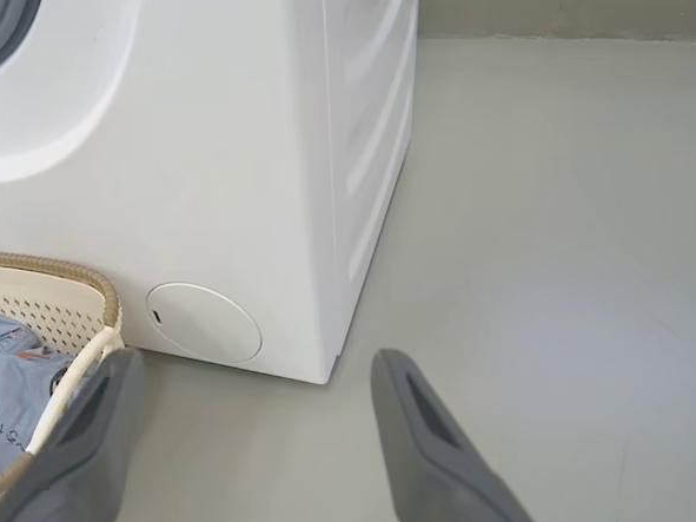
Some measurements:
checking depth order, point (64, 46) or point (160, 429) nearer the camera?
Point (64, 46).
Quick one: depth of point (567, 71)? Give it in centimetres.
89.2 centimetres.
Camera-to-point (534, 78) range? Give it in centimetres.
88.5 centimetres.
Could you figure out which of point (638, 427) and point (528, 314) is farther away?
Point (528, 314).
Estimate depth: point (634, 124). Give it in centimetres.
78.4 centimetres.
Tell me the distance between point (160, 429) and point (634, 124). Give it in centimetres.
66.5 centimetres.
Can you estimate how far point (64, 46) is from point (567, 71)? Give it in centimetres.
74.8 centimetres.
